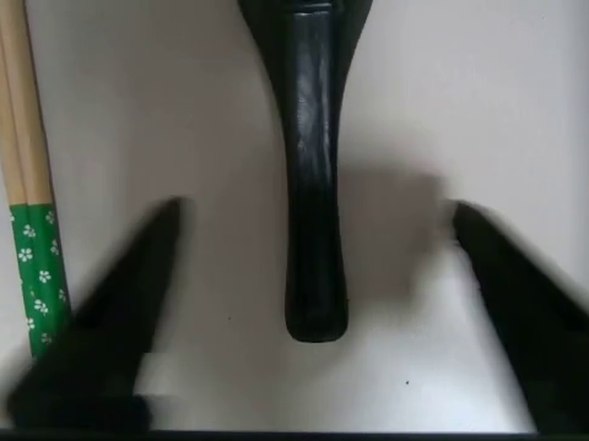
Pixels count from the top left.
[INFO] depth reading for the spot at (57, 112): 13.7 cm
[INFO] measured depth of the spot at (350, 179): 14.5 cm
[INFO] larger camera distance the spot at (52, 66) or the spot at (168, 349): The spot at (168, 349)
